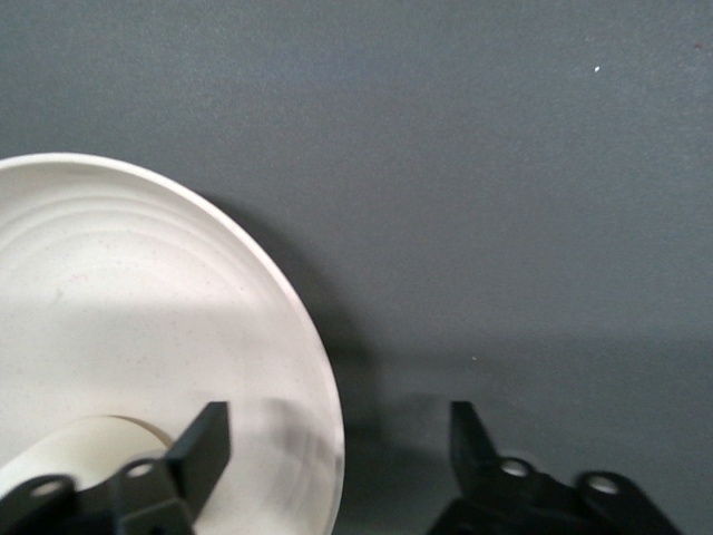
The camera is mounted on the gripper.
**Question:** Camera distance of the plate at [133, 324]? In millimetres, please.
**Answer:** 182

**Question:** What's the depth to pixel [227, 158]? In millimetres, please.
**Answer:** 173

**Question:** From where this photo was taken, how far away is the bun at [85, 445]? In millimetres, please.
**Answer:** 185

